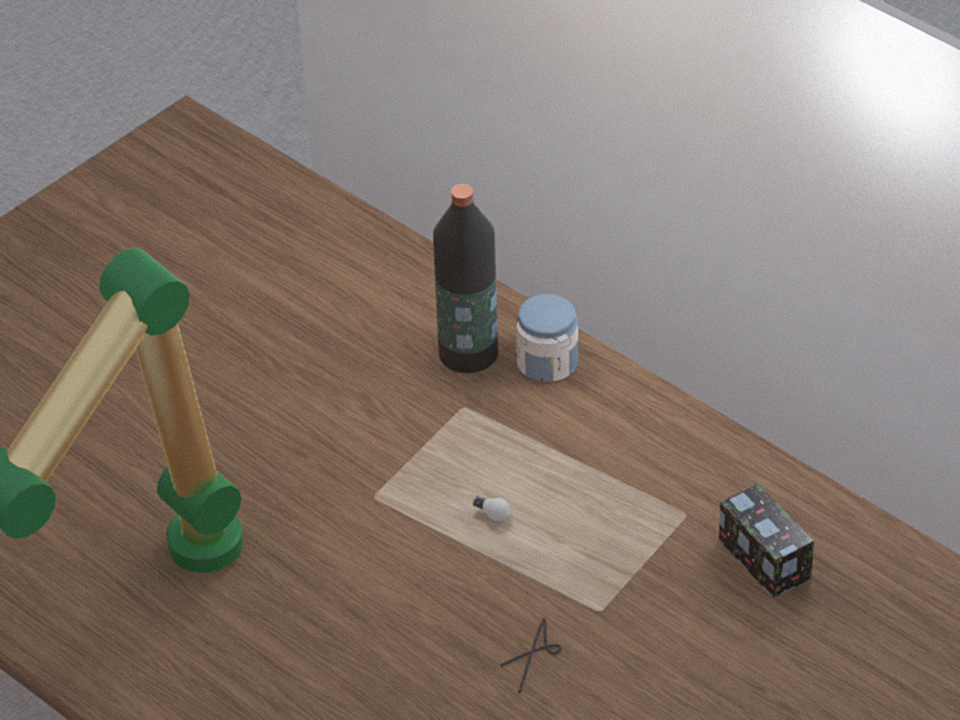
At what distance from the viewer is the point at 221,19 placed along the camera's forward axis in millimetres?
6190

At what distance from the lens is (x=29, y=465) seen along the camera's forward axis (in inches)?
148.09

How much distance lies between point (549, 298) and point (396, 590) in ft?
1.732

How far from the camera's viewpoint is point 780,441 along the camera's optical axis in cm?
485.5

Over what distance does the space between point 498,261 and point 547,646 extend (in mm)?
1143

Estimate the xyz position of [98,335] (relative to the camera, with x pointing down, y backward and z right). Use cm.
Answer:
(-3.0, -385.0, -47.3)

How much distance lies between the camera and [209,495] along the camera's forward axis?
4.155 metres

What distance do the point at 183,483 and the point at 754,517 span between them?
30.30 inches

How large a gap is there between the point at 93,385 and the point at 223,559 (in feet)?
1.621

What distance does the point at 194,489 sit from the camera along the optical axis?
415.6 centimetres

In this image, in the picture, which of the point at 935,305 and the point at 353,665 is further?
the point at 935,305

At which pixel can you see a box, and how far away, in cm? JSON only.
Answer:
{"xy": [766, 540], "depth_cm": 416.0}

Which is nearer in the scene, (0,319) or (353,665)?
(353,665)

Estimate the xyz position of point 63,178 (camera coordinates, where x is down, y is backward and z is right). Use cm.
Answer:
(-28.4, -486.2, -65.2)

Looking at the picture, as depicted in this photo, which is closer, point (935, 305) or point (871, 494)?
point (935, 305)

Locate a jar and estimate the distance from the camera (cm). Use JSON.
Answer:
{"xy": [547, 338], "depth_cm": 444.0}

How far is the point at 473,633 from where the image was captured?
4.156 metres

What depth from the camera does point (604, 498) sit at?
14.206 feet

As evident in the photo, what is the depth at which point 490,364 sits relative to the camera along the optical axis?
4527mm
